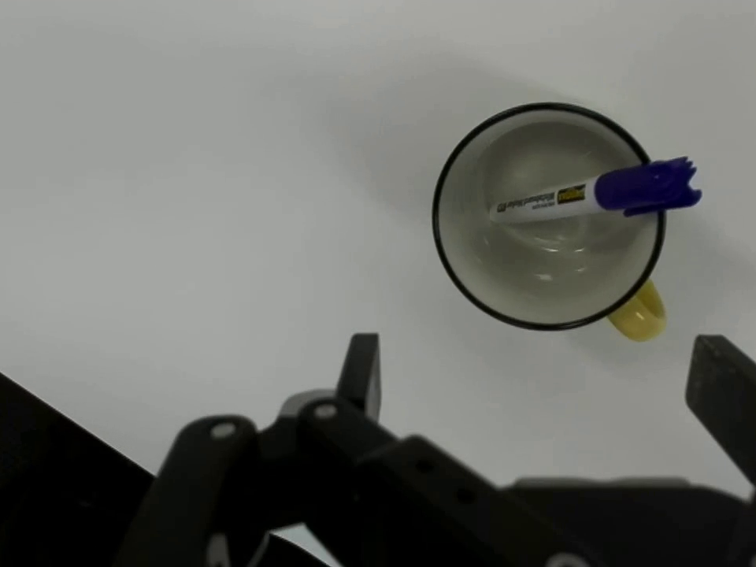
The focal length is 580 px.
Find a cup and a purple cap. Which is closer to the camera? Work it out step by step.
Cup: pixel (554, 274), depth ≈ 31.3 cm
Purple cap: pixel (649, 187), depth ≈ 20.9 cm
Depths: 20.9 < 31.3
Closer: purple cap
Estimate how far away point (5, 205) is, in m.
0.458
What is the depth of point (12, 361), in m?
0.532
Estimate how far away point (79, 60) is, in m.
0.386
